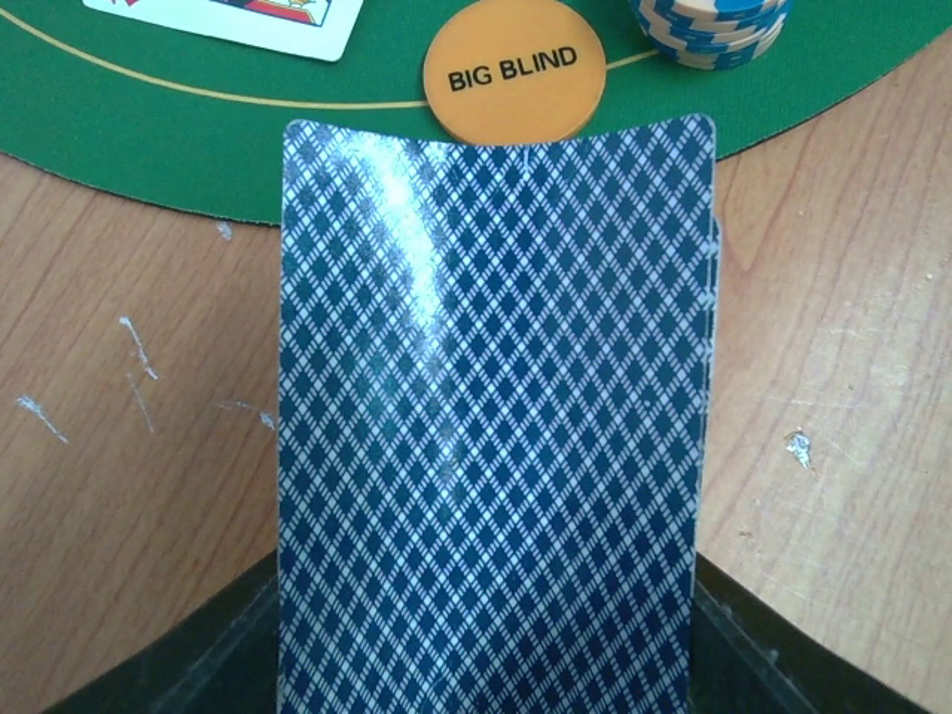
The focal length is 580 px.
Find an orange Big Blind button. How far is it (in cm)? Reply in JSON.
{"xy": [513, 67], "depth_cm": 15.5}
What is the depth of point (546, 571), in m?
0.075
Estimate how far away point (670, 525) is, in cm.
7.3
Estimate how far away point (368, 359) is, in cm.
7.4
